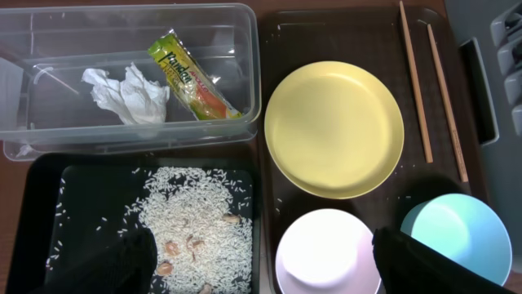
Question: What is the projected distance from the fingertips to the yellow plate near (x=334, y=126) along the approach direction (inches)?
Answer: about 10.6 in

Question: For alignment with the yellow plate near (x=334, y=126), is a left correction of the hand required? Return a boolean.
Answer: false

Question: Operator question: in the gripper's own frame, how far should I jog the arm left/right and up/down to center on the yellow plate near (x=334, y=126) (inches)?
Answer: 3.9 in to the right, 2.5 in down

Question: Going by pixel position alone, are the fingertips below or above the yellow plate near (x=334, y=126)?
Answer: below

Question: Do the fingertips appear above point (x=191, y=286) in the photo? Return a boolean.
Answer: true

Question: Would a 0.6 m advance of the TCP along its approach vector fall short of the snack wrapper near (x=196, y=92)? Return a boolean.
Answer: false

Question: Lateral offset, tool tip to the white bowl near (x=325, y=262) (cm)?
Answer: 7.7 cm to the right

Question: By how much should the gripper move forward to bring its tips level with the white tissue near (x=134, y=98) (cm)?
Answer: about 24.8 cm

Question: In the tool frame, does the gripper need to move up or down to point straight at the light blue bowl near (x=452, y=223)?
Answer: down

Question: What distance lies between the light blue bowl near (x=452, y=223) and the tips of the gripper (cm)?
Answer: about 35.5 cm

